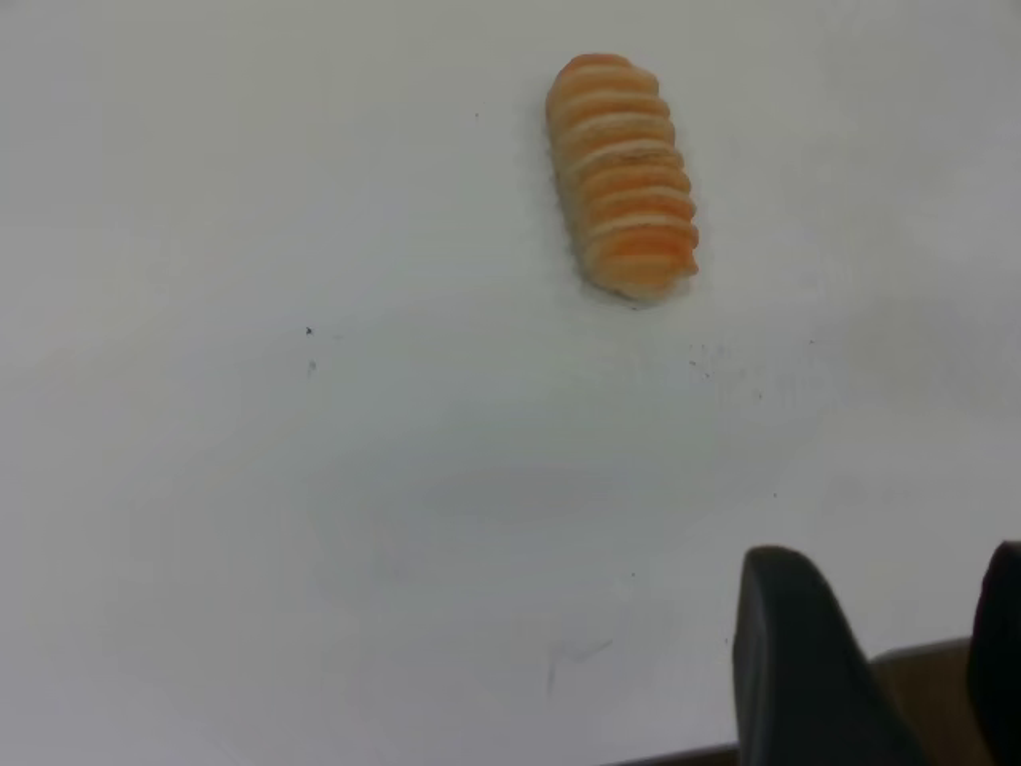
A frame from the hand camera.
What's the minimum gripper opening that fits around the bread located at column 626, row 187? Just about 6.2 centimeters.
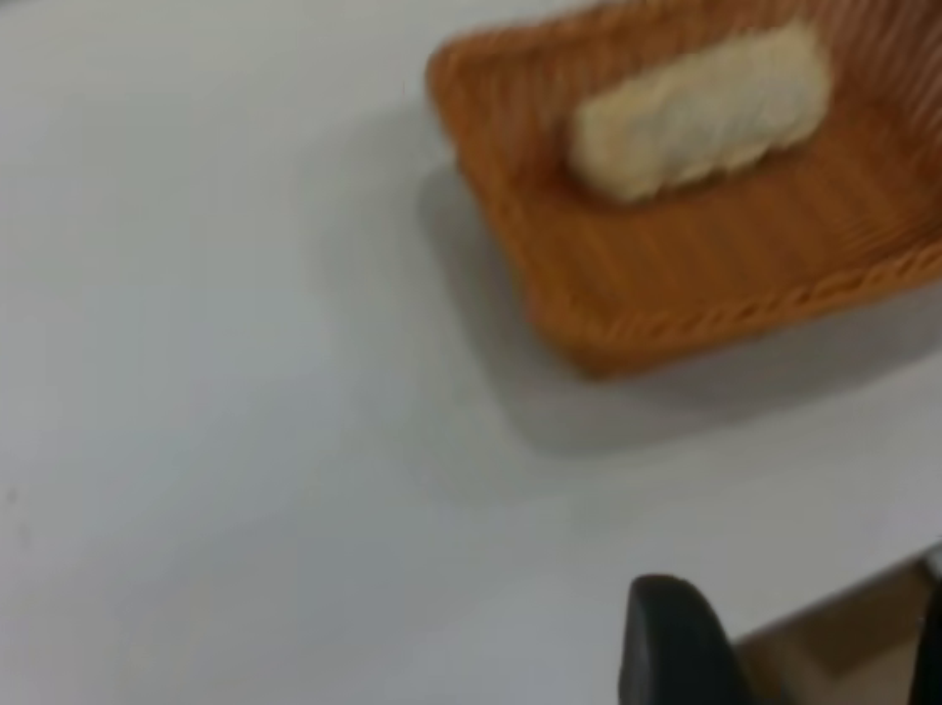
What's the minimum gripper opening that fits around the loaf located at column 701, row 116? Just about 5.9 centimeters.
